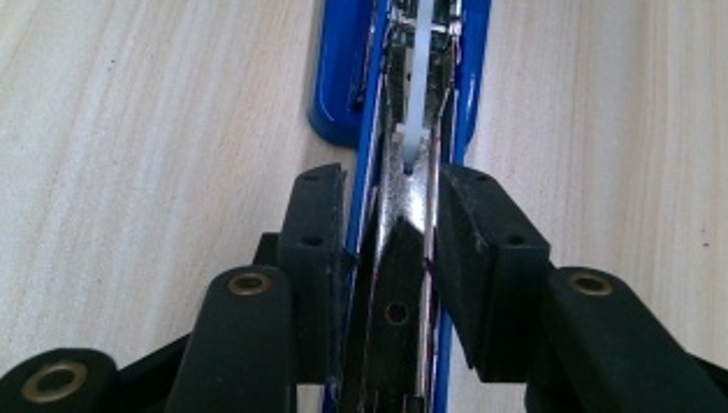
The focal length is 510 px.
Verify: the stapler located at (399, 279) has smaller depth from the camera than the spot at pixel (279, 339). No
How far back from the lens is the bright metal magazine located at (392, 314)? 0.090 metres
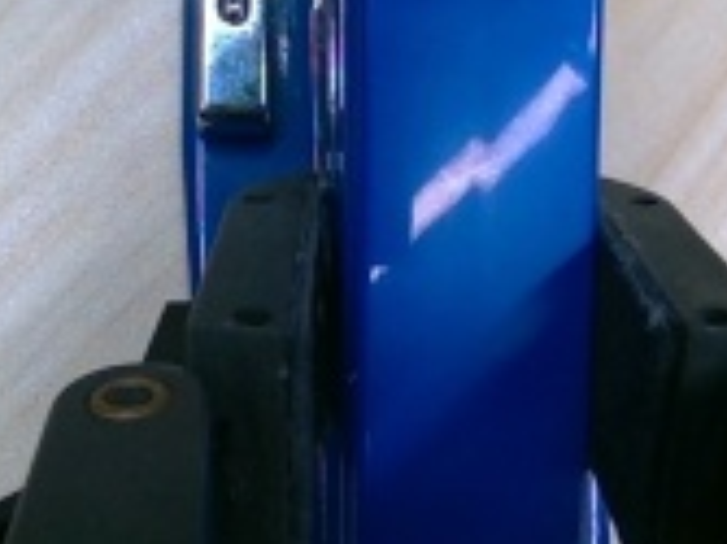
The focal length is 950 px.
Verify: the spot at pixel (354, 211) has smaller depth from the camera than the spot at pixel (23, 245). Yes
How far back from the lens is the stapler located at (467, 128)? 0.089 metres
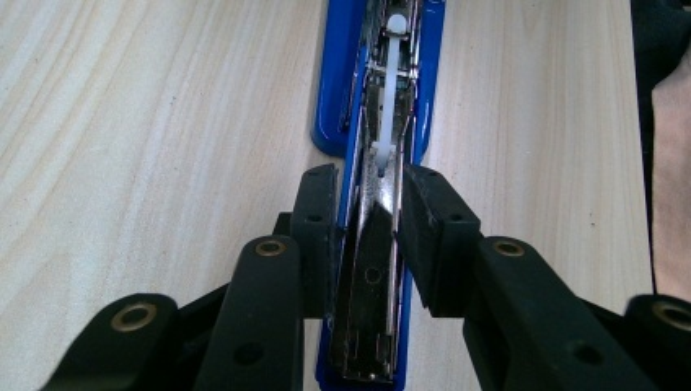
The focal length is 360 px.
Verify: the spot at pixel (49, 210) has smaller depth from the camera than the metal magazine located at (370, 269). No
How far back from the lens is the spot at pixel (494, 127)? 0.168 metres
